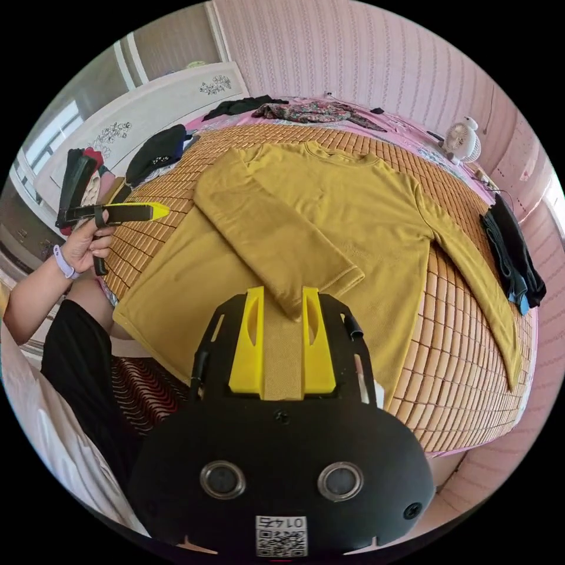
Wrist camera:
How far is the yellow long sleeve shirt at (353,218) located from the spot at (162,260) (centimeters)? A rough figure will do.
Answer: That's roughly 33 centimeters.
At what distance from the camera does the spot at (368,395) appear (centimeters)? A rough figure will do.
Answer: Maybe 5 centimeters.
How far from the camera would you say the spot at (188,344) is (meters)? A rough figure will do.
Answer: Estimated at 0.19 meters.
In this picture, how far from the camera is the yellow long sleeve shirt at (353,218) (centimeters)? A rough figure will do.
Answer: I'd say 25 centimeters.
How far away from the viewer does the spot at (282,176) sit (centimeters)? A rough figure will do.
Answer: It's about 31 centimeters away.
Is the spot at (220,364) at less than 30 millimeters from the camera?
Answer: No
